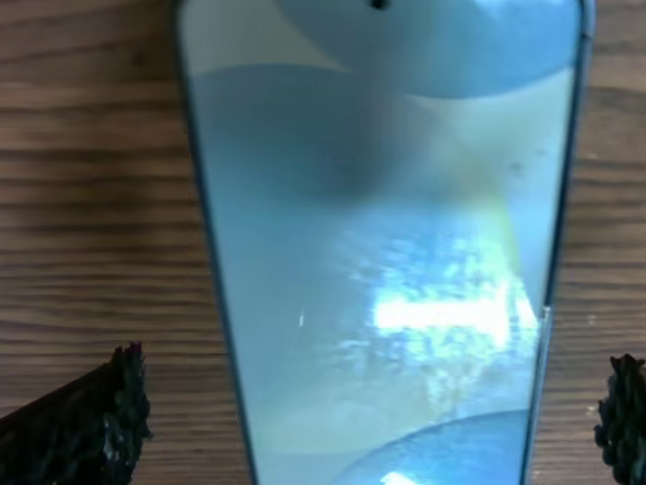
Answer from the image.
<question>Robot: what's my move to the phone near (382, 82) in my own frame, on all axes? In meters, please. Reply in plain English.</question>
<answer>Expressed in the hand's own frame, the displacement to the phone is 0.001 m to the right, 0.054 m up and 0.022 m forward.</answer>
